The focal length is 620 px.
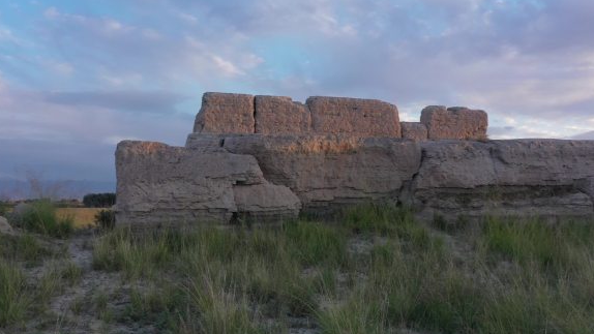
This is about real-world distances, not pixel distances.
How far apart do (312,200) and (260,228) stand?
878mm

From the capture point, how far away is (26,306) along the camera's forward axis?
4.32m

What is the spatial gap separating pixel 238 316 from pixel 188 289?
0.78m

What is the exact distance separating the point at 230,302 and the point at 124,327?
76 cm

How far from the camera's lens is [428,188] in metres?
7.54

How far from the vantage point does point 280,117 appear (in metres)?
9.71

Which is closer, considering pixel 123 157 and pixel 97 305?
pixel 97 305

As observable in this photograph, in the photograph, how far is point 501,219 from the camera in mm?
7242

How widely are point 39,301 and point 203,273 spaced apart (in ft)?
4.00

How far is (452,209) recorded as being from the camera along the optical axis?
24.8 feet

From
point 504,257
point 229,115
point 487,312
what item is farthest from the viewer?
point 229,115

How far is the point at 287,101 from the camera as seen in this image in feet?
32.1

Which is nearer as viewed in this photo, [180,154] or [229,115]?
[180,154]

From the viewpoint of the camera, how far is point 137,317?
14.2ft

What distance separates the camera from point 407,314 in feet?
13.8

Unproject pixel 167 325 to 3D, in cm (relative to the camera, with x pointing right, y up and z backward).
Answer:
(-87, -106, -414)

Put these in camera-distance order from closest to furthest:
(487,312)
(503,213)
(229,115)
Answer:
(487,312) < (503,213) < (229,115)

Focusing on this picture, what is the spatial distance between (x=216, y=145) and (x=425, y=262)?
309 cm

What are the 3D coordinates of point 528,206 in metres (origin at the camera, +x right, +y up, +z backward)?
(2.81, -0.48, -7.67)

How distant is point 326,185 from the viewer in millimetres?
7400

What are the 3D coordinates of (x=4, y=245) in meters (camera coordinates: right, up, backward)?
(-2.85, -0.77, -6.00)

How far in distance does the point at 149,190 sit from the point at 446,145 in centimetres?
364

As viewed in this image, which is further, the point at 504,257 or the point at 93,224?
the point at 93,224
